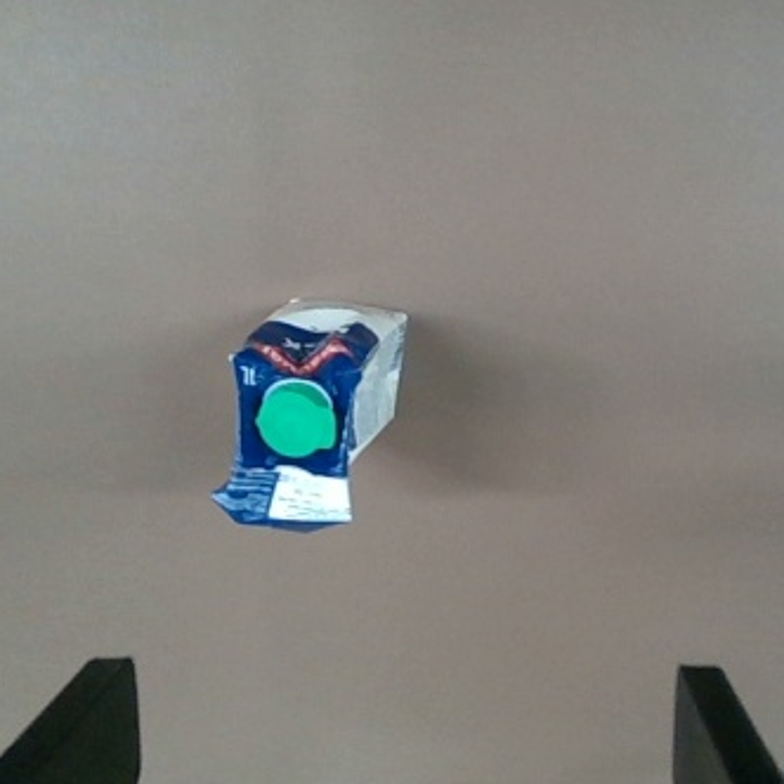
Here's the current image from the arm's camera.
In the wrist camera image, the vertical offset of the milk from the gripper's pointing line is 0.5 centimetres up.
Measured sideways from the fingers, the position of the milk is 6.1 centimetres to the left.
The along-axis distance from the fingertips to the milk works out to 23.7 centimetres.
